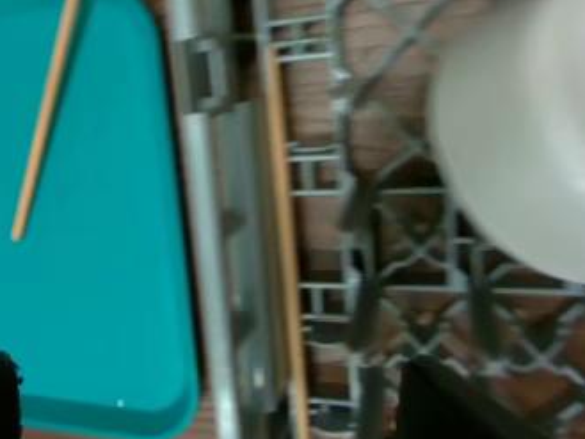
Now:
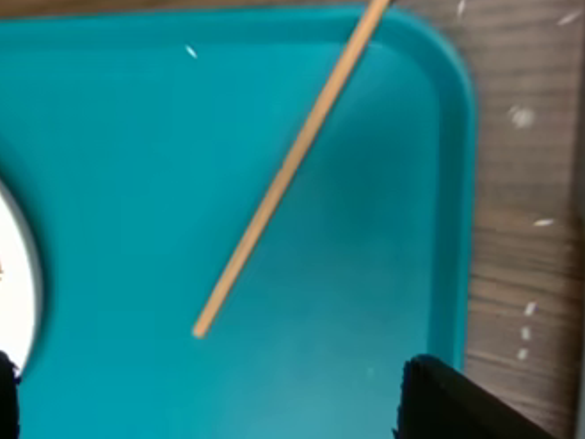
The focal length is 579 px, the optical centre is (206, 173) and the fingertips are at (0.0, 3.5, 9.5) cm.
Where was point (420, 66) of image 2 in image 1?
[130, 15]
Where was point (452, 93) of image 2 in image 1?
[149, 33]
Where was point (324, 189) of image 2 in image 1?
[82, 115]
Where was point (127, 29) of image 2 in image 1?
out of view
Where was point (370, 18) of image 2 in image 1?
out of view
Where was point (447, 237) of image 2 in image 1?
[163, 141]
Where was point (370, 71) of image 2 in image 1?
[99, 22]
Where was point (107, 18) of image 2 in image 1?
out of view
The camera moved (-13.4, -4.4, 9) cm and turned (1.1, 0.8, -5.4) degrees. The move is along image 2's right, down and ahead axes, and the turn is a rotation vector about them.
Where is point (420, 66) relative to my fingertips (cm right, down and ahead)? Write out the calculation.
Same point in image 1: (130, 15)
Lens distortion: small
Corrected for the turn = (130, 15) rotated by (-1.1, -0.8, 5.4) degrees = (137, 20)
Disparity in x = 137 − 420 = -283 px
Pixels from centre = 137 − 206 = -69 px
Depth = (focal length × move right − pixels from centre × move ahead) / disparity = (579 × (-13.4) − (-69) × 9) / (-283) = (-7758.6 − (-621)) / (-283) = -7137.6 / (-283) = 25.2 cm
Right of the camera = (x − centre x) × depth / focal length = (420 − 206) × 25.2 / 579 = 9.3 cm
Down from the camera = (y − centre y) × depth / focal length = (66 − 173) × 25.2 / 579 = -4.7 cm
Offset = (right, down, depth) − fingertips = (9.3, -4.7, 25.2) − (0.0, 3.5, 9.5) = (9.3, -8.2, 15.7) cm
If I closed now, would that point be between the fingertips? no
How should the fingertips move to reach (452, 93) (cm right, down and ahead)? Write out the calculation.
Same point in image 1: (149, 33)
Lens distortion: small
Corrected for the turn = (149, 33) rotated by (-1.1, -0.8, 5.4) degrees = (154, 39)
Disparity in x = 154 − 452 = -298 px
Pixels from centre = 154 − 206 = -52 px
Depth = (focal length × move right − pixels from centre × move ahead) / disparity = (579 × (-13.4) − (-52) × 9) / (-298) = (-7758.6 − (-468)) / (-298) = -7290.6 / (-298) = 24.5 cm
Right of the camera = (x − centre x) × depth / focal length = (452 − 206) × 24.5 / 579 = 10.4 cm
Down from the camera = (y − centre y) × depth / focal length = (93 − 173) × 24.5 / 579 = -3.4 cm
Offset = (right, down, depth) − fingertips = (10.4, -3.4, 24.5) − (0.0, 3.5, 9.5) = (10.4, -6.9, 15.0) cm
If I closed now, would that point be between the fingertips? no
